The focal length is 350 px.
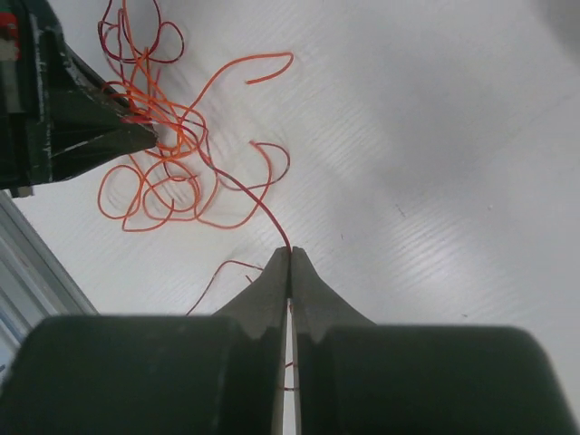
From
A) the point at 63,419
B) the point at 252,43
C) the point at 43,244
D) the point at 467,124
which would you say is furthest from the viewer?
the point at 43,244

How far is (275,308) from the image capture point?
0.284ft

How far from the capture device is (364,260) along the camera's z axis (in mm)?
249

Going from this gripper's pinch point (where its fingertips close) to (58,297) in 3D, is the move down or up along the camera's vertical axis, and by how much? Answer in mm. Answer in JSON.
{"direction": "down", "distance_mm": 54}

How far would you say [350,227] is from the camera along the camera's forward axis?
24.7 cm

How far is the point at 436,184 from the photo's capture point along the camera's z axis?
0.748 feet

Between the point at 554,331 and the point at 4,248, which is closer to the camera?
the point at 554,331

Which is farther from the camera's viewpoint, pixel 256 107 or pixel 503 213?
pixel 256 107

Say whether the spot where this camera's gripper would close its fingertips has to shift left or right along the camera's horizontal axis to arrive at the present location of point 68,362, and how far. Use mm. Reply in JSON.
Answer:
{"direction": "left", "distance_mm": 19}

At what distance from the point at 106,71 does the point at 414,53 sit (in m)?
0.227

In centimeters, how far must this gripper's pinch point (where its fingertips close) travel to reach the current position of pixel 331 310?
6.6

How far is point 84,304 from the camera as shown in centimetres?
32.4

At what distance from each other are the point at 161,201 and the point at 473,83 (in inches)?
9.24

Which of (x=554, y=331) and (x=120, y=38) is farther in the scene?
(x=120, y=38)

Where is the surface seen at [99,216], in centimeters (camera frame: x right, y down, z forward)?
(-16.4, -0.5, 30.0)

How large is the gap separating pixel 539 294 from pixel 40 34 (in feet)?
0.994

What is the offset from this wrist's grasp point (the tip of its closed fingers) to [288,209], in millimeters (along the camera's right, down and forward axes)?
(0, -27, 107)

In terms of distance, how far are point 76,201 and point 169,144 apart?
0.350 feet

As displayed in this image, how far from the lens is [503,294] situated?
229mm

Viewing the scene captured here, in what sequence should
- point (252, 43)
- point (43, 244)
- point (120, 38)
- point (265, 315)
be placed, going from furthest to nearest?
1. point (43, 244)
2. point (120, 38)
3. point (252, 43)
4. point (265, 315)

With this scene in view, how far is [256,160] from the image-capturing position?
25.6 centimetres

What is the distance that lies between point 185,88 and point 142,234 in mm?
122

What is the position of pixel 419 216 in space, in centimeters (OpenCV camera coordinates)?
(8.5, -0.4, 23.4)

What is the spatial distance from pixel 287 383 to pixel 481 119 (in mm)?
195

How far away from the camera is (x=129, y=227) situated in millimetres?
294

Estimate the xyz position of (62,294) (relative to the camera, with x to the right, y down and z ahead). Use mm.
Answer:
(-216, 68, 330)

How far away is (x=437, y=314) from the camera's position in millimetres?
243
